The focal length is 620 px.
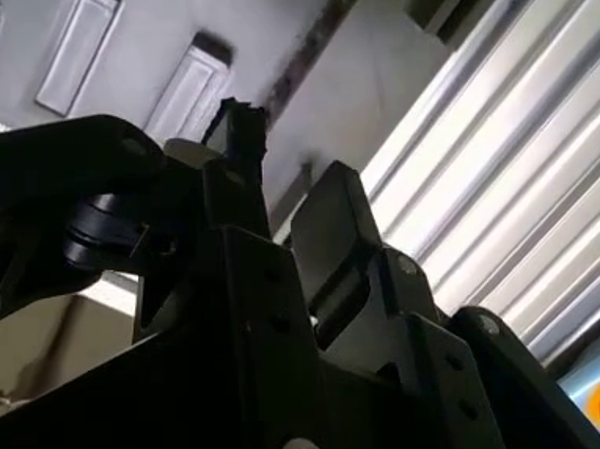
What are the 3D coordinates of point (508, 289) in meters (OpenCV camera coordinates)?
(0.103, 0.032, 0.316)

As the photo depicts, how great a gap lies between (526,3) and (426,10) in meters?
0.042

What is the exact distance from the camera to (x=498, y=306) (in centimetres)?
32.0

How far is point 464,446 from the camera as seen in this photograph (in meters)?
0.077

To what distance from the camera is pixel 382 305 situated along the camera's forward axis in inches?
4.24

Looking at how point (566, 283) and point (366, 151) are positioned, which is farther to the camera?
point (566, 283)

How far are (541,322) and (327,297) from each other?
0.782 ft

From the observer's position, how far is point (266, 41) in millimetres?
237

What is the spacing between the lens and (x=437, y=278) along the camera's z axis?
31.0cm

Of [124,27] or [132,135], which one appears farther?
[124,27]

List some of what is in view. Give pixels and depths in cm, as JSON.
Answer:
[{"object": "thin dark strip", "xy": [335, 7], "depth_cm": 22.9}]

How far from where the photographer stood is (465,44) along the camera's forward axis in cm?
24.9

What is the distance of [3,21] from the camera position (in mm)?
226

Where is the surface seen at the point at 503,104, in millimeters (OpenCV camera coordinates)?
(85, -51, 263)

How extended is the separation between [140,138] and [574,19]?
0.680 feet

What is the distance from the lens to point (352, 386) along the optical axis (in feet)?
0.285

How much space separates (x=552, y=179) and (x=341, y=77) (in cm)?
11.0

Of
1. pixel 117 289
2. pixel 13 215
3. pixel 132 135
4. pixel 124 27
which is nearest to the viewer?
pixel 13 215
